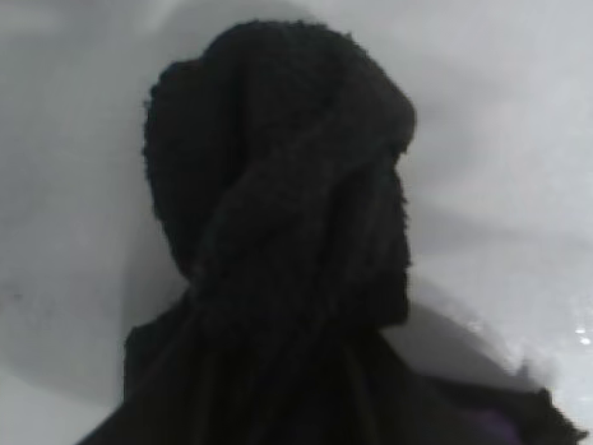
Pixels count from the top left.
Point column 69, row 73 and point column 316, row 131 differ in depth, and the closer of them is point column 316, row 131.
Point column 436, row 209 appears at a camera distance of 130 mm.
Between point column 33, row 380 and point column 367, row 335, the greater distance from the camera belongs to point column 33, row 380.
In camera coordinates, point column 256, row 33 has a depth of 98 mm.
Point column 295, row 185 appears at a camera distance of 88 mm.
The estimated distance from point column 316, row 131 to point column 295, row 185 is 8 mm.
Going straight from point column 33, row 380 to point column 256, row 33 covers 98 mm.
